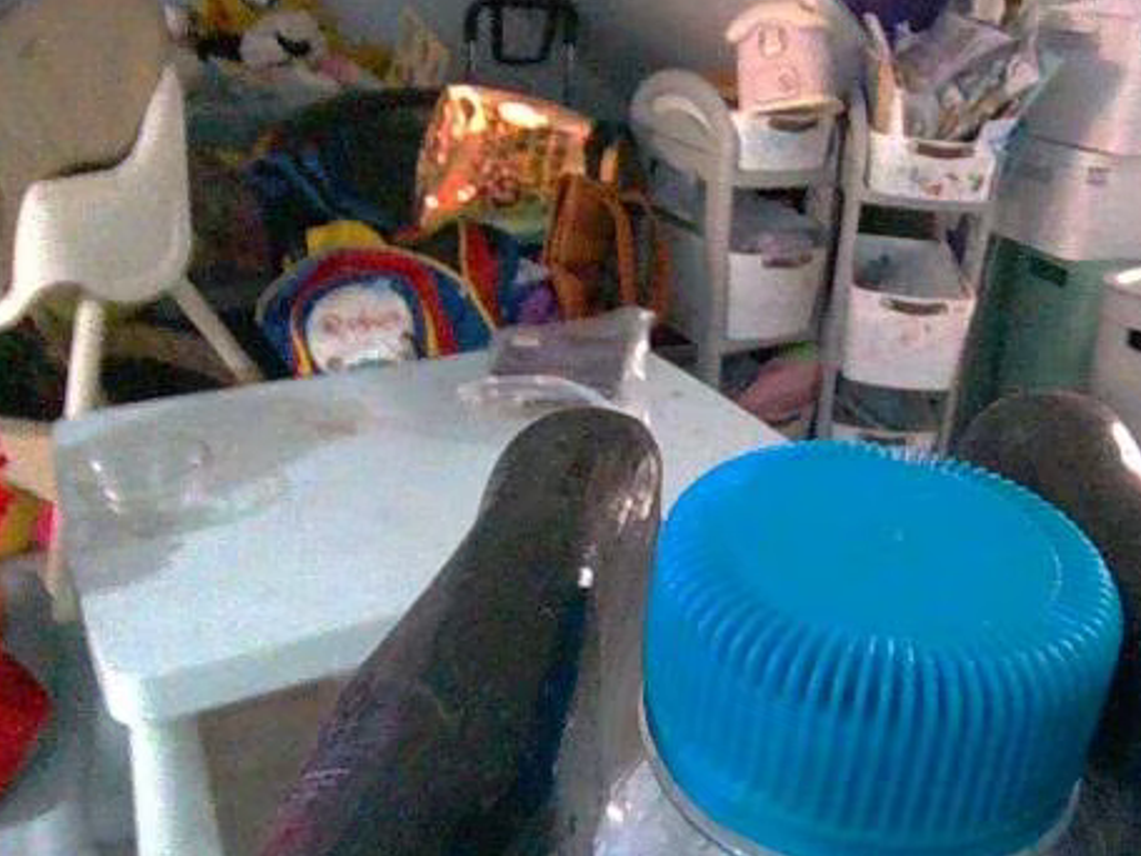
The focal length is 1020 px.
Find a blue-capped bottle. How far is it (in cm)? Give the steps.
Pixel: (882, 634)
Endpoints: (644, 714), (1072, 805)
Span in pixels = sqrt((1072 - 644)**2 + (805 - 714)**2) = 438 px
Physical span ~ 2.8 cm
Distance = focal length * physical span / span in pixels = 1020 * 2.8 / 438 = 6.5 cm
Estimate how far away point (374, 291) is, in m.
1.35
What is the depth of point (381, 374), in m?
1.20
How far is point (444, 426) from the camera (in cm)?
108.9
